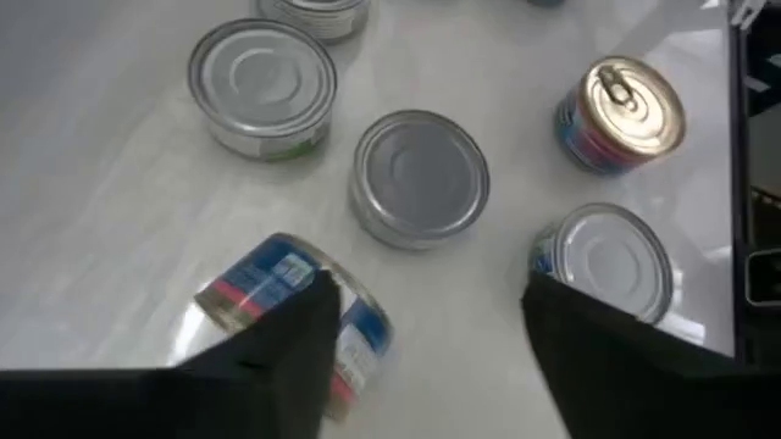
teleop here, will the gold-topped can @ (620, 110) fit between the pads at 4 cm open? (yes/no) Answer: no
For this image, determine the depth of the gold-topped can @ (620, 110). Answer: The depth is 27.8 cm.
